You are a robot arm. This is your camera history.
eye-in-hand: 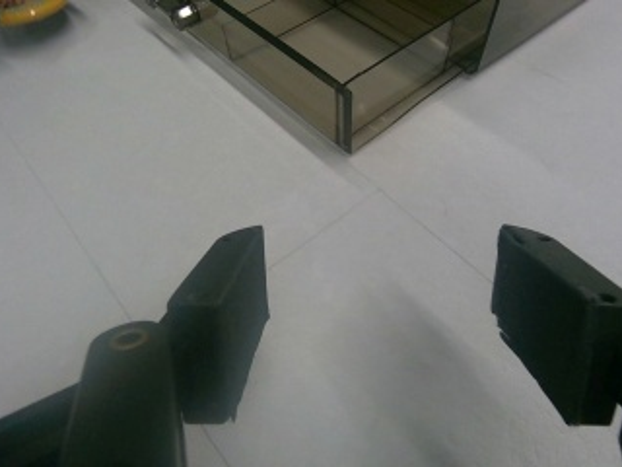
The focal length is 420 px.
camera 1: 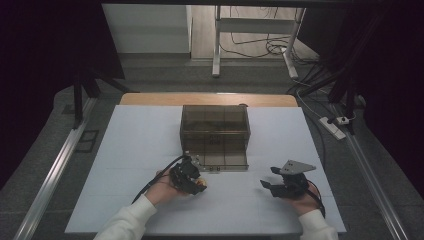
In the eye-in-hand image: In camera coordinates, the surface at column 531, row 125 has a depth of 17.2cm.
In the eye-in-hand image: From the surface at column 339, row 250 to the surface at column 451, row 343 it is 4.7cm.
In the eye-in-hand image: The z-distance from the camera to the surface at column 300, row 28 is 21.2cm.
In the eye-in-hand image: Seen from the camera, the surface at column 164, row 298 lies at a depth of 13.7cm.
